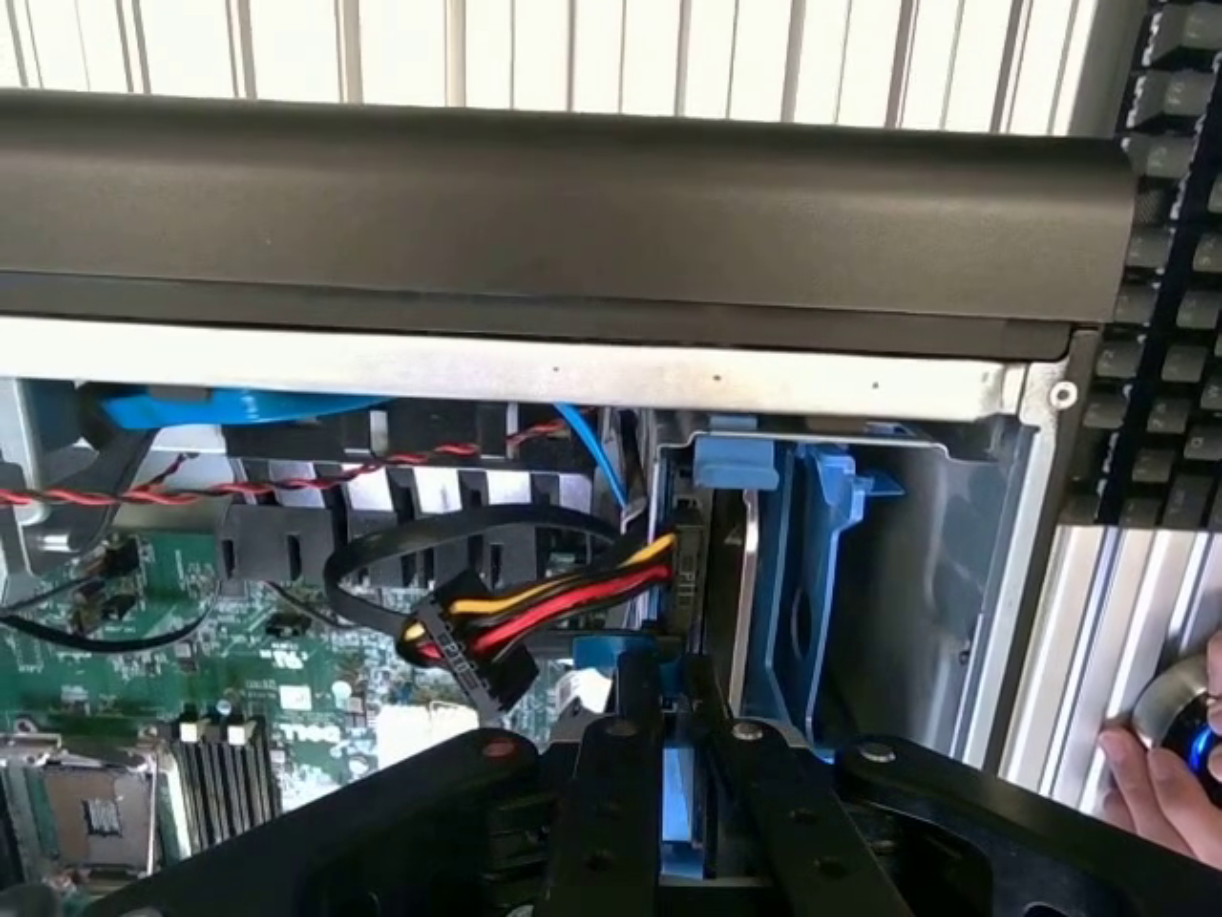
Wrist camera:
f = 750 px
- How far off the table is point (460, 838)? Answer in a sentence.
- It's 0.23 meters up.
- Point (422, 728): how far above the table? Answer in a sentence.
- It's 0.03 meters up.
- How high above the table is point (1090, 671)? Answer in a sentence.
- Its height is 0.00 meters.
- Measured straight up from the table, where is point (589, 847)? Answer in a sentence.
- Its height is 0.25 meters.
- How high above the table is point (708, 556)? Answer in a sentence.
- Its height is 0.16 meters.
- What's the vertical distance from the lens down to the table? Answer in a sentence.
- It's 0.31 meters up.
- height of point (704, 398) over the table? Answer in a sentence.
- It's 0.18 meters up.
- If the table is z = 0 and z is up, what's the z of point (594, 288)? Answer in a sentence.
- It's 0.18 meters up.
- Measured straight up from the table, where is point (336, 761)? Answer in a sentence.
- Its height is 0.02 meters.
